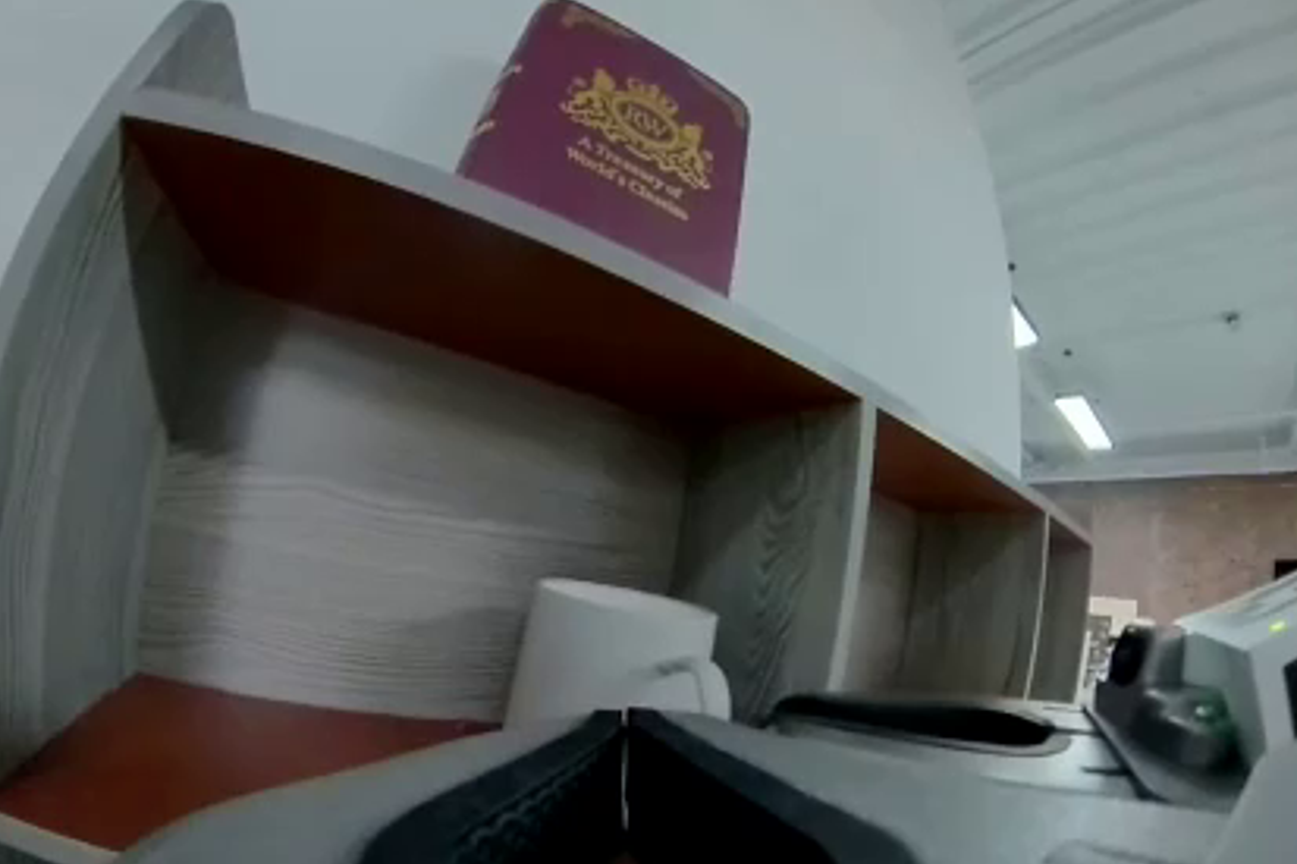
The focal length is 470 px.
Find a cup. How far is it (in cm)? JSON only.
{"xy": [601, 645], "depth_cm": 16.7}
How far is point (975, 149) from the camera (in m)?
0.702
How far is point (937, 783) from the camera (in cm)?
5.7
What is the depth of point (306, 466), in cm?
20.9
